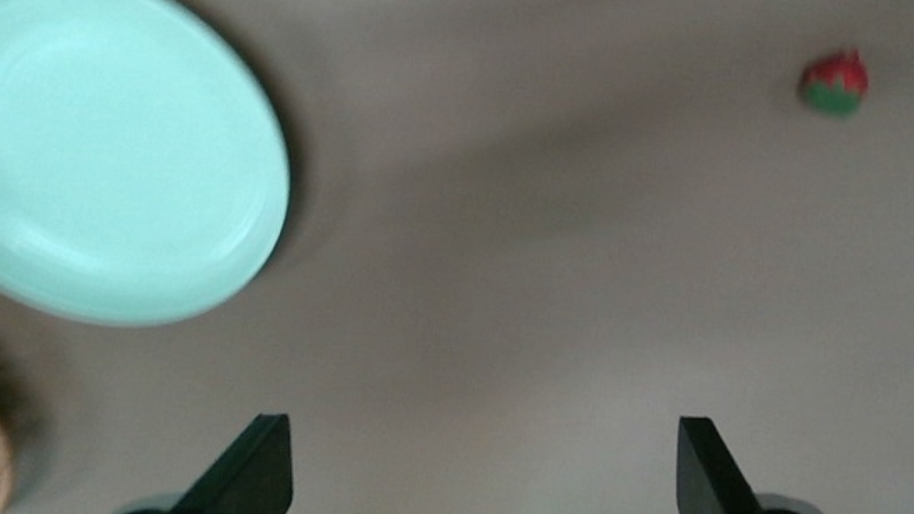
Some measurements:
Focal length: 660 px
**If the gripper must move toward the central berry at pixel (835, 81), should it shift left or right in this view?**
right

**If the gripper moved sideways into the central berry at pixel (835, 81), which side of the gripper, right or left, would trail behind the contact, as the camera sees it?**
left

